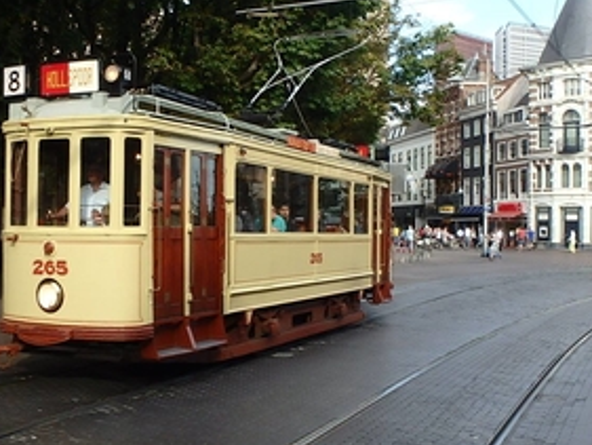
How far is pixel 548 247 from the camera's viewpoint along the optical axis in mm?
69566

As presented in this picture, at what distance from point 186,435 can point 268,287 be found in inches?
180

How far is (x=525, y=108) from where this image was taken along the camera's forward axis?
72.9 metres

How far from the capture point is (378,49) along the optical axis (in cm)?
2739

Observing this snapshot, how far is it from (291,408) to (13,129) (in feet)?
13.9

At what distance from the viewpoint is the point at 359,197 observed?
15.7 meters

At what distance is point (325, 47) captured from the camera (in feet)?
66.3

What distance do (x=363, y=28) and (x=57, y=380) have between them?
48.5ft

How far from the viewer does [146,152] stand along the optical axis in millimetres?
9514

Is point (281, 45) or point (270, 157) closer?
point (270, 157)

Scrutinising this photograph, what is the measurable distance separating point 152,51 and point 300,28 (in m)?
3.26

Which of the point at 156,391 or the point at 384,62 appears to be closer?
the point at 156,391

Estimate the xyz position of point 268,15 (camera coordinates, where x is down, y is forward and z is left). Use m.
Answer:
(-4.35, 19.55, 0.58)

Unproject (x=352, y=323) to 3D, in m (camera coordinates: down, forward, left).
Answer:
(1.75, 15.87, -0.98)

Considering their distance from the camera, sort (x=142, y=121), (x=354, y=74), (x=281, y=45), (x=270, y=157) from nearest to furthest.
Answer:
(x=142, y=121) → (x=270, y=157) → (x=281, y=45) → (x=354, y=74)

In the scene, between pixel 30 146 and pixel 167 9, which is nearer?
pixel 30 146

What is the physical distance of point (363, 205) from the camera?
1603 cm

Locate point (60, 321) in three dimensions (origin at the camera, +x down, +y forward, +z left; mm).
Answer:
(1027, 9452, 2447)

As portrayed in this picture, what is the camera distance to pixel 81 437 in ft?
24.4

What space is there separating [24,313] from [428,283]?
19.3m

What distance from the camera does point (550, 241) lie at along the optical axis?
7021 centimetres

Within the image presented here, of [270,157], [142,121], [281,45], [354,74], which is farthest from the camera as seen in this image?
[354,74]

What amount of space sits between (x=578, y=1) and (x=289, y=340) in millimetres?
55251
